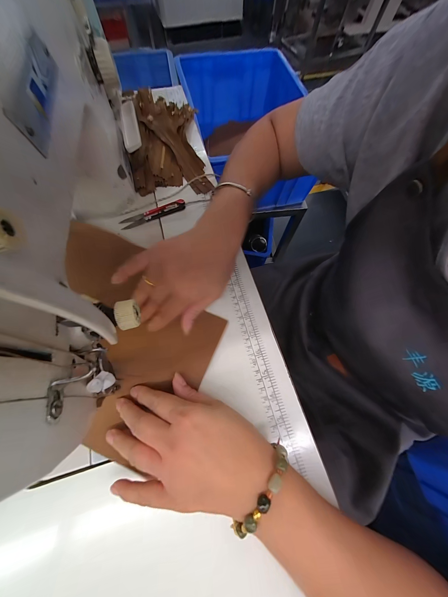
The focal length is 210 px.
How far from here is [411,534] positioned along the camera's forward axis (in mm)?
505

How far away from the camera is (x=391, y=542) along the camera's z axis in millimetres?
175

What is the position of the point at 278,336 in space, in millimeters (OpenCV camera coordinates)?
(117, 81, 446)

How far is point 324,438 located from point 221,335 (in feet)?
0.861

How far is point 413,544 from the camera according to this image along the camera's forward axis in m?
0.493

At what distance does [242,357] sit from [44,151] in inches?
9.72

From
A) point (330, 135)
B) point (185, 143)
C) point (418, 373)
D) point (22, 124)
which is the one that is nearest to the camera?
point (22, 124)

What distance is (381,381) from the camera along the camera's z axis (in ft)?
0.846

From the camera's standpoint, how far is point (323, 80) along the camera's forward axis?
1.829 metres

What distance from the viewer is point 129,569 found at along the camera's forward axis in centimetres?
32.4

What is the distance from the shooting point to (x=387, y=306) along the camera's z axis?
0.715ft

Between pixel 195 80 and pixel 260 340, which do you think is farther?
pixel 195 80

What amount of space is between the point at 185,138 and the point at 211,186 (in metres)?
0.110

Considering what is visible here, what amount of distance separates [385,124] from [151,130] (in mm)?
368

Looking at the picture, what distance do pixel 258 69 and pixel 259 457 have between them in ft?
3.431

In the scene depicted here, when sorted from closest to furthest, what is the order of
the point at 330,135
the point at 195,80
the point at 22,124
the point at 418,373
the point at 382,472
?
the point at 22,124, the point at 418,373, the point at 330,135, the point at 382,472, the point at 195,80

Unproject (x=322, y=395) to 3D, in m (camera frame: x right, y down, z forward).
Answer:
(0.181, 0.177, 0.377)

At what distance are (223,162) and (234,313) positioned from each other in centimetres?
40.9

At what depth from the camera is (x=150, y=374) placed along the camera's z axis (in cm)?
24.1

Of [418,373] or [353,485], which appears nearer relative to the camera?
[418,373]

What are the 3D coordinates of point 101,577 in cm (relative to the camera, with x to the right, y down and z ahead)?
(-18.5, 42.0, 31.0)

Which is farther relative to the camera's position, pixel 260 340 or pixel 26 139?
pixel 260 340

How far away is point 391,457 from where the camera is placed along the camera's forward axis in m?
0.306
